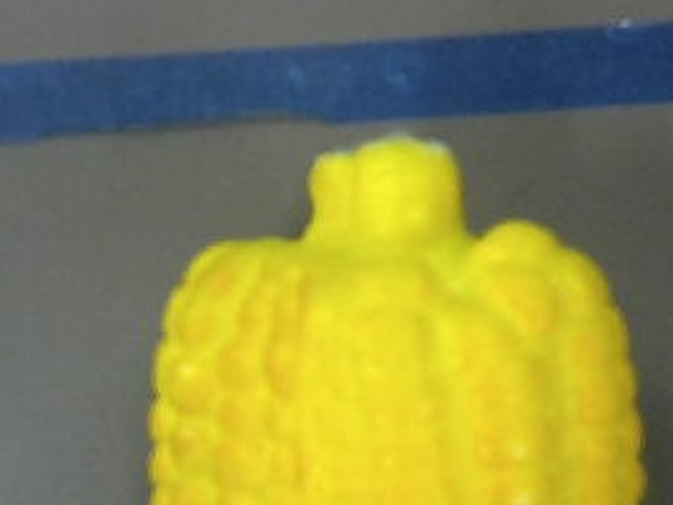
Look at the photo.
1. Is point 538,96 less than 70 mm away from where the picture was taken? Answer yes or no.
no
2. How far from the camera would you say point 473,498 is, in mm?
It's about 106 mm away.
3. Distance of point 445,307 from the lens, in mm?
Approximately 111 mm.
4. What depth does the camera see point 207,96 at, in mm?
147 mm or so.
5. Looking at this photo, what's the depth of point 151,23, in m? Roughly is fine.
Around 0.15 m.
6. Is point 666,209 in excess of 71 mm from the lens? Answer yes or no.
yes
